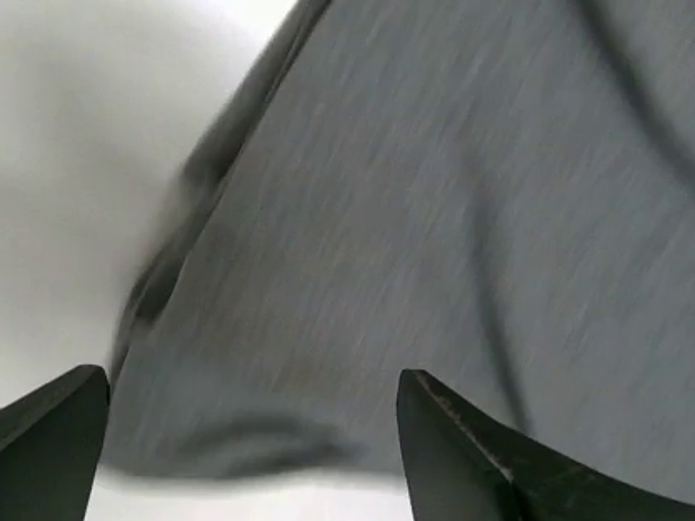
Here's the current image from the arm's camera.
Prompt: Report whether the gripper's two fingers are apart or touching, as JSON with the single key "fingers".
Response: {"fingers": "apart"}

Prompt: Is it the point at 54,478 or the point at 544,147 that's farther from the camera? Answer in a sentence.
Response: Checking the point at 54,478 against the point at 544,147, the farther from the camera turns out to be the point at 544,147.

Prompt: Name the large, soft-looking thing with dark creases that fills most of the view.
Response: A piece of grey fabric

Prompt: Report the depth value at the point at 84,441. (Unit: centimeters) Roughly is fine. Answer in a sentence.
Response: The distance from the camera to the point at 84,441 is 13 centimeters.

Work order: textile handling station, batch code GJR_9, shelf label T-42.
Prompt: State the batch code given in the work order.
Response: The batch code is GJR_9.

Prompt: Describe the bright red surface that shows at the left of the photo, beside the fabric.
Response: That surface is whitish, not red.

